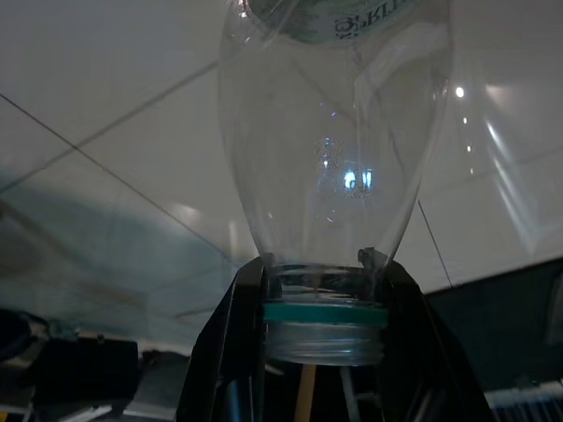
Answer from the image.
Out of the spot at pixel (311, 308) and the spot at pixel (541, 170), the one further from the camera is the spot at pixel (541, 170).
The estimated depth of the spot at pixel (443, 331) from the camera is 0.077 meters.
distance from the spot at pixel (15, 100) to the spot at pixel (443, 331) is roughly 0.940 meters
